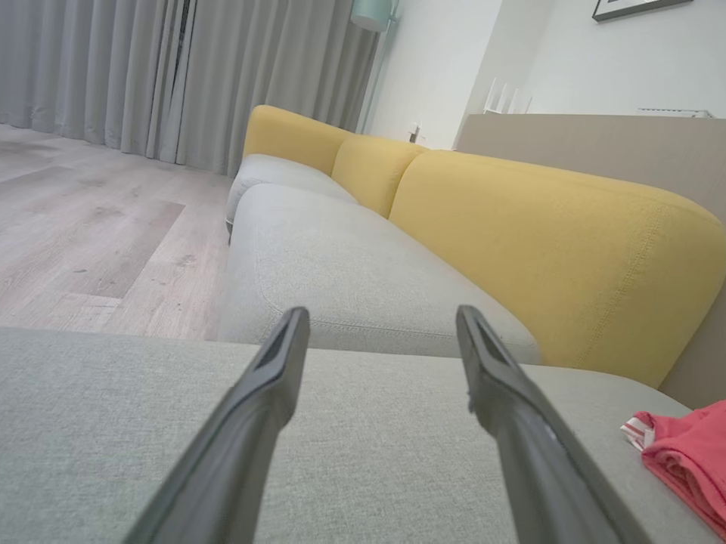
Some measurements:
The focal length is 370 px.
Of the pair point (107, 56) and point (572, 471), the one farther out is point (107, 56).
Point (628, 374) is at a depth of 70.9 cm.
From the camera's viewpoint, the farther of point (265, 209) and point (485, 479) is point (265, 209).
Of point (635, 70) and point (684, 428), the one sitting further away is point (635, 70).
